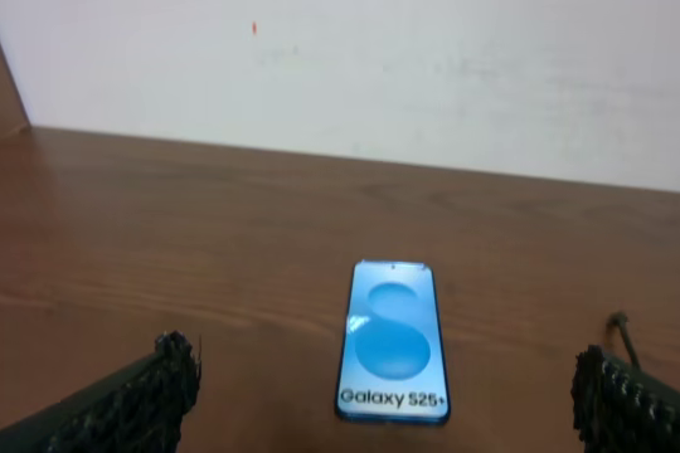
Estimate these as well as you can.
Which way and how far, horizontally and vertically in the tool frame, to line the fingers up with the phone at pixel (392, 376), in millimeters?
5mm to the right, 143mm down.
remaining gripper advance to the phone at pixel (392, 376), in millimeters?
Around 135mm.
